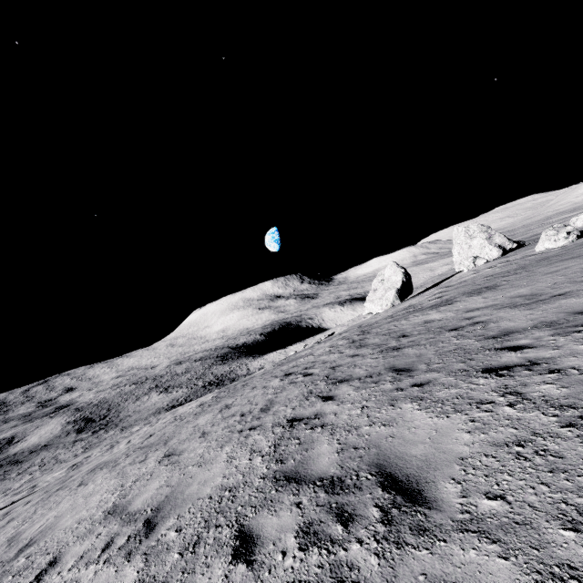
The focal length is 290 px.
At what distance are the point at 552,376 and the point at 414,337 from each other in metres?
5.86

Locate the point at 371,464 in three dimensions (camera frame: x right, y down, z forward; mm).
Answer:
(1091, 2363, 3990)

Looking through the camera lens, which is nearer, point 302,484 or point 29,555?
point 302,484

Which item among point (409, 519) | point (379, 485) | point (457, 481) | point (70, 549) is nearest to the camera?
point (409, 519)

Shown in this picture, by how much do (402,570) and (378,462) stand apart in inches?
61.5

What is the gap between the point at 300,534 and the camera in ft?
10.6

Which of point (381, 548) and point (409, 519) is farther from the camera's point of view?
point (409, 519)

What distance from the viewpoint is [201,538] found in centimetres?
382

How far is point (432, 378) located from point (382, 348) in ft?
14.9

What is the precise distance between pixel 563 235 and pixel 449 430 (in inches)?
814

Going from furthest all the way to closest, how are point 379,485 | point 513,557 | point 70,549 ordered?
point 70,549, point 379,485, point 513,557

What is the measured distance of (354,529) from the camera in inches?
119

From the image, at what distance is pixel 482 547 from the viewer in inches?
93.2

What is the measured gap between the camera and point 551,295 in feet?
27.9

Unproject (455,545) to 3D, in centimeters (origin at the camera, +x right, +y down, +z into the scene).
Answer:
(139, 214, 246)

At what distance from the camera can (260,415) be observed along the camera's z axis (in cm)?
815

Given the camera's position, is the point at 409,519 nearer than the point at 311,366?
Yes

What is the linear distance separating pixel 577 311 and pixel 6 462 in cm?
8203

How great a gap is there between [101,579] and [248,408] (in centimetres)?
597

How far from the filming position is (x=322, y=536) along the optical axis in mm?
3098

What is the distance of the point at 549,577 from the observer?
2.00 m

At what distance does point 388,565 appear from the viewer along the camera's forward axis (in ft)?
8.25

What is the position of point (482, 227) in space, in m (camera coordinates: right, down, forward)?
(23.94, -8.06, 36.56)
